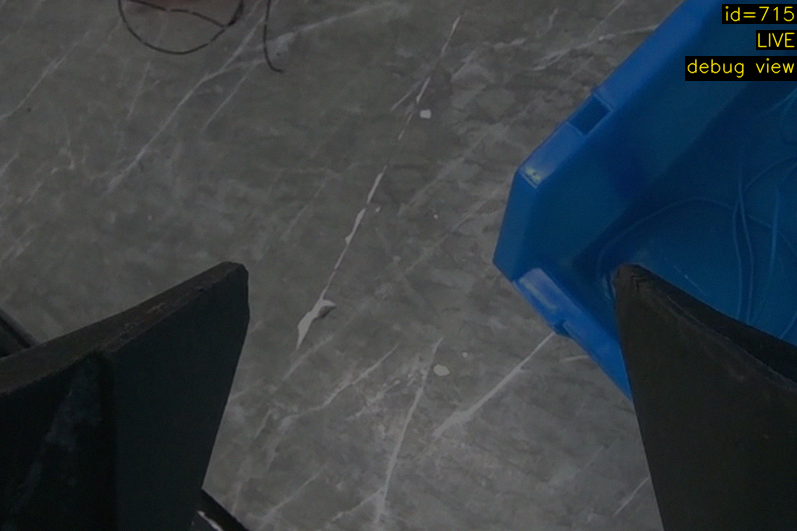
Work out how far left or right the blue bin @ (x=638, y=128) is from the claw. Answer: 2.9 inches to the right.
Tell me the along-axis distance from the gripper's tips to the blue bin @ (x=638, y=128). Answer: ~3.5 inches.
